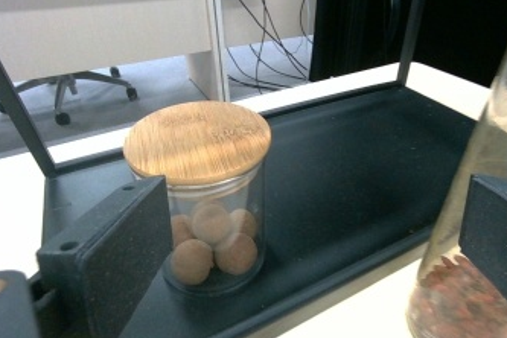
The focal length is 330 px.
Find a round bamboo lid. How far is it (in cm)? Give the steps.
Pixel: (200, 140)
Edges: (123, 150), (270, 136)
Span in the image = sqrt((270 - 123)^2 + (150 - 136)^2) = 148 px
Actual span: about 6.5 cm
Depth = focal length * actual span / span in the image = 330 * 6.5 / 148 = 14.5 cm
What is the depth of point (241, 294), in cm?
18.5
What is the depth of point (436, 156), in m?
0.30
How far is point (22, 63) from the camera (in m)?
1.18
